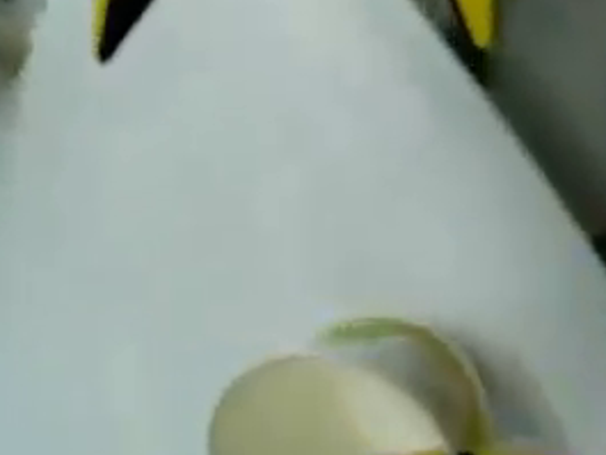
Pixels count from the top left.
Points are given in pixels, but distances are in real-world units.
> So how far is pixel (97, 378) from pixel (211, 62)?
roughly 267mm
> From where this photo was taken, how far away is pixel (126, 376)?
The camera is 348mm from pixel (126, 376).
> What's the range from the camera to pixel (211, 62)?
Roughly 375mm from the viewpoint.
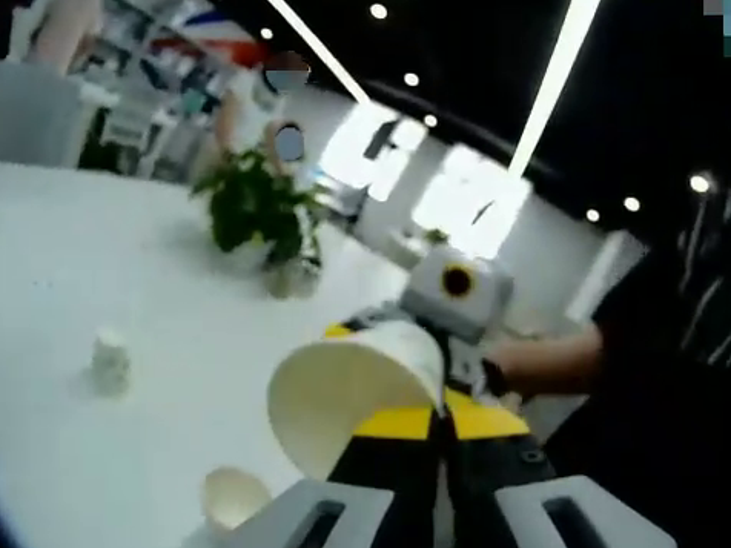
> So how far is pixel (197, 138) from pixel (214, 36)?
roughly 2902mm
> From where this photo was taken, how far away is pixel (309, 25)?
The camera is 3377mm from pixel (309, 25).
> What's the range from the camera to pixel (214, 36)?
Roughly 3777mm from the viewpoint.
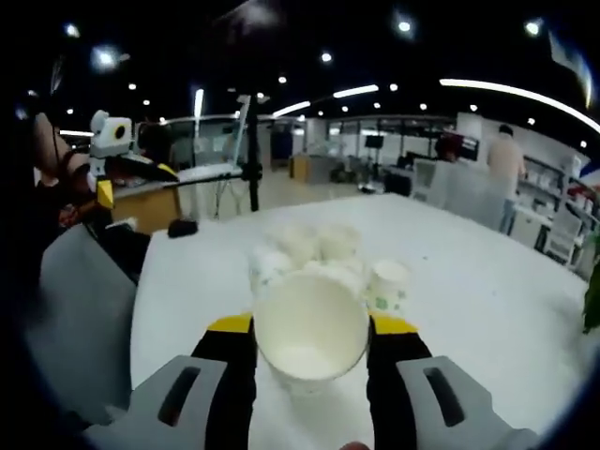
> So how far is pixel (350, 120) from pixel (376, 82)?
roughly 1725mm
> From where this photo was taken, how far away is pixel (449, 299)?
The camera is 284mm from pixel (449, 299).
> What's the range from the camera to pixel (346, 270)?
Roughly 237mm from the viewpoint.
